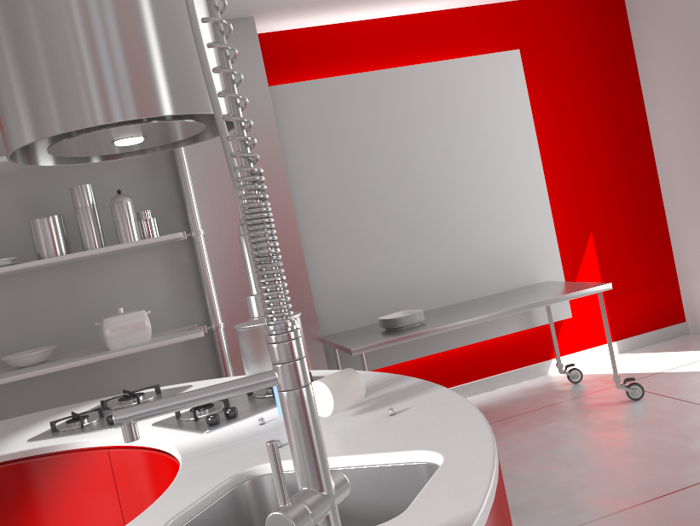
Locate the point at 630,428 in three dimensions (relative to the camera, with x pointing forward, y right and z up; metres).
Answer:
(3.81, 1.42, -0.84)

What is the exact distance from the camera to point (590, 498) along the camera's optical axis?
309 centimetres

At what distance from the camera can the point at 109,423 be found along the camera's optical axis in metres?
2.11

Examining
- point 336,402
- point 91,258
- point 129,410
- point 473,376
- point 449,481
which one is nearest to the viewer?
point 129,410

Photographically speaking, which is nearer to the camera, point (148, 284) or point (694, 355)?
point (148, 284)

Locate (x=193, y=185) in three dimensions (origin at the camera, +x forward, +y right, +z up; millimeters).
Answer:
(4062, -839, 413)

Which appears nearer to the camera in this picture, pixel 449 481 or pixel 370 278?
pixel 449 481

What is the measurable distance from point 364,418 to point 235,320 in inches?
112

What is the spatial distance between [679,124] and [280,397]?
16.6 ft

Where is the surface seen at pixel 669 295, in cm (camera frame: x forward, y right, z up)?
(555, 237, -24)

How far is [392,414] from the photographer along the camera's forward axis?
1.59 meters

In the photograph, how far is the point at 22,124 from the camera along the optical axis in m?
1.91

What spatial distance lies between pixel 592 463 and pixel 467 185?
1.99m

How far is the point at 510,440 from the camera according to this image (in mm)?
4030

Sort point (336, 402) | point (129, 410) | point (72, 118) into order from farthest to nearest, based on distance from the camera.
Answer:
point (72, 118) > point (336, 402) > point (129, 410)

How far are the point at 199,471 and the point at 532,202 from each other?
384 centimetres

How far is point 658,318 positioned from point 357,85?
111 inches

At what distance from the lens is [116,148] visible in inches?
89.2

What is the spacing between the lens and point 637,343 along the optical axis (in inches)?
214

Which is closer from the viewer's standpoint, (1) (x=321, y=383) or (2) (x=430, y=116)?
(1) (x=321, y=383)

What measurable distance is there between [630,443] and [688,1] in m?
3.00

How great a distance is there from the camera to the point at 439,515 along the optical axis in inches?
40.2

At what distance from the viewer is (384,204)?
467cm
